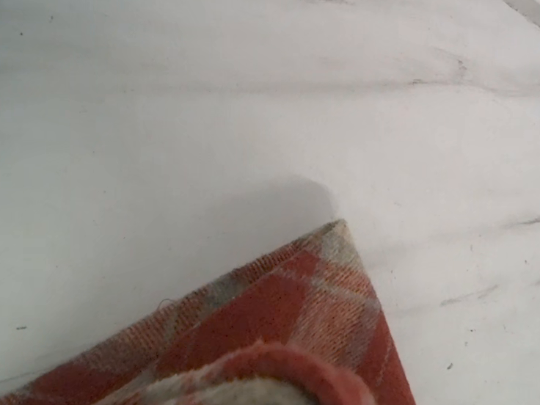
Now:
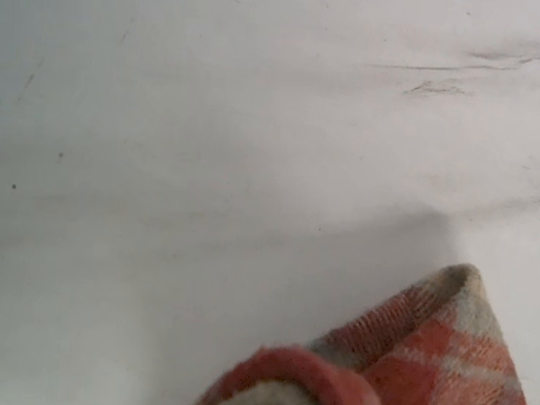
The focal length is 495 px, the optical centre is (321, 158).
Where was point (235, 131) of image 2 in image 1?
[173, 13]
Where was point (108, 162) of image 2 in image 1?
[84, 25]
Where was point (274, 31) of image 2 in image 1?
out of view
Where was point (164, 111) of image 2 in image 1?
out of view
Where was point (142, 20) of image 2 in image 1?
out of view
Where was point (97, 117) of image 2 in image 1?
out of view
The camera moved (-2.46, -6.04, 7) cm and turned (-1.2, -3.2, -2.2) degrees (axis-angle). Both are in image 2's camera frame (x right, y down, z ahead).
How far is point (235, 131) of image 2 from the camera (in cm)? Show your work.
In image 1: (173, 13)
Lens distortion: small, but non-square pixels can throw off triangulation
Depth by eye ≈ 15.5 cm
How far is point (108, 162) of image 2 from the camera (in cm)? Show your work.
In image 1: (84, 25)
Lens distortion: small, but non-square pixels can throw off triangulation
Depth by eye ≈ 13.8 cm
